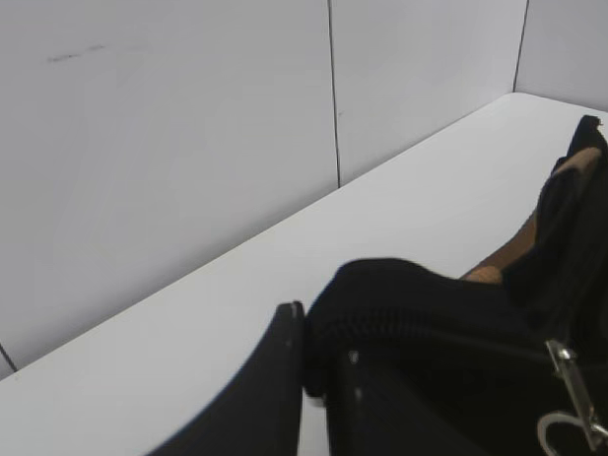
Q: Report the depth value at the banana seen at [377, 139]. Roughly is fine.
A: The camera can't see the banana from here.
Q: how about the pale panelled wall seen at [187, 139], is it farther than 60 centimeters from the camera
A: No.
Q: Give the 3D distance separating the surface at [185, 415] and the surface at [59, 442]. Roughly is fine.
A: Roughly 9 centimeters.
